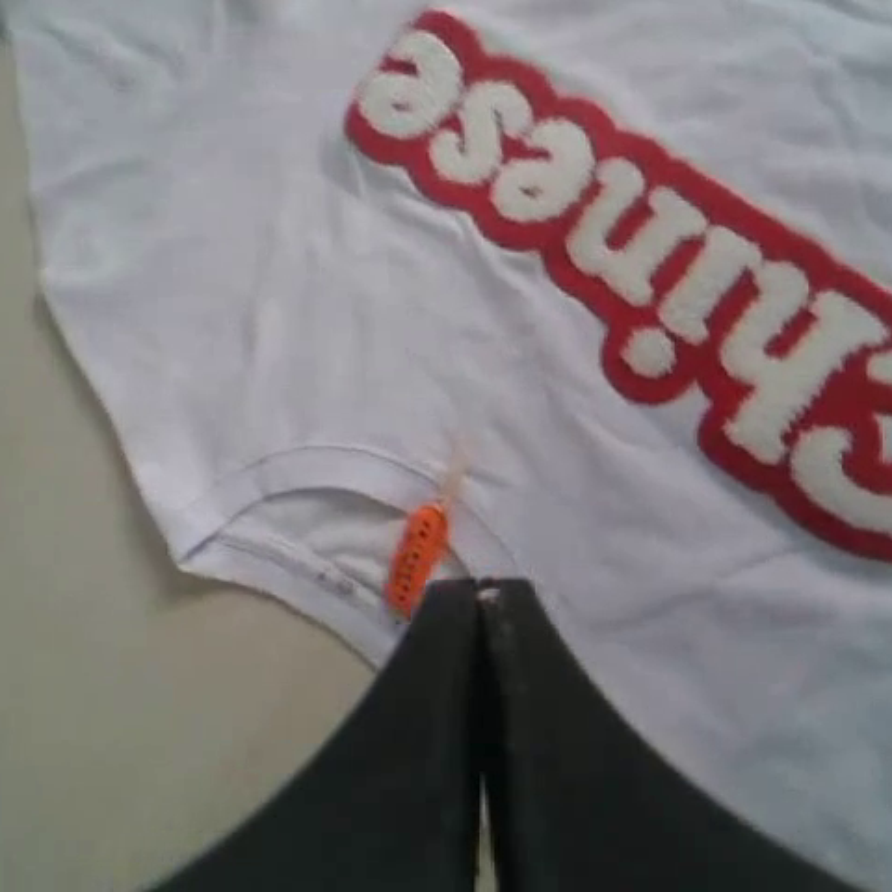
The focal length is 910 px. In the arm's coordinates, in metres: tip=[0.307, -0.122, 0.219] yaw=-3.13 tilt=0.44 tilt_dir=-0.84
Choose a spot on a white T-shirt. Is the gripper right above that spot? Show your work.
White T-shirt: pixel (712, 268)
Spot straight below the gripper: (656, 468)
Gap right in the picture ≈ 0.020 m
Gap up in the picture ≈ 0.078 m
Picture right, in the arm's axes = (cos(yaw), sin(yaw)) = (cos(-3.13), sin(-3.13)) = (-1.000, -0.012)
Picture up, in the arm's axes = (-sin(yaw), cos(yaw)) = (0.012, -1.000)
Move = gap right × picture right + gap up × picture up = 0.020 × (-1.000, -0.012) + 0.078 × (0.012, -1.000) = (-0.019, -0.078) m
New position = tip + move = (0.307, -0.122) + (-0.019, -0.078) = (0.288, -0.200) m
Distance to move = √((-0.019)² + (-0.078)²) = 0.080 m
Lined up (within 0.02 m)? 0.080 ≥ 0.02, so no
